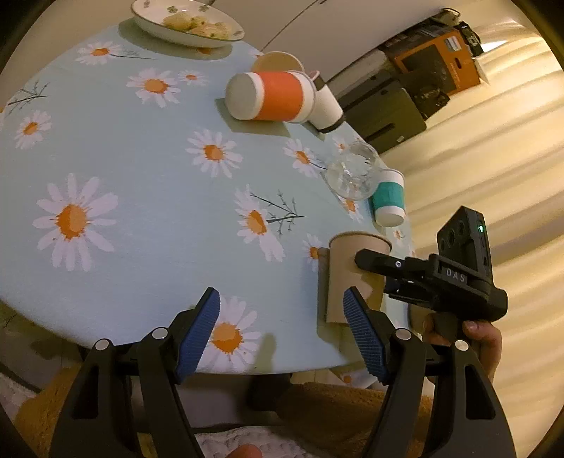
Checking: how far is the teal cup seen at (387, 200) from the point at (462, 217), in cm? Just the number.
17.4
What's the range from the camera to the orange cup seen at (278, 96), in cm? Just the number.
19.5
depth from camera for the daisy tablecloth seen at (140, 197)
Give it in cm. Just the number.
12.7
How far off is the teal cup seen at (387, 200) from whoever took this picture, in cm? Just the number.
34.5
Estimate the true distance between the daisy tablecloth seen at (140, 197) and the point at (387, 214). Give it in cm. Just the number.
35.3
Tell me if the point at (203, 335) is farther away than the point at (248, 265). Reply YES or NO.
NO.
